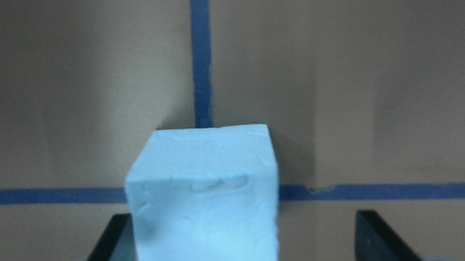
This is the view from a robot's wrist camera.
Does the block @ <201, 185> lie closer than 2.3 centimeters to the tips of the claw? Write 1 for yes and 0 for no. 0
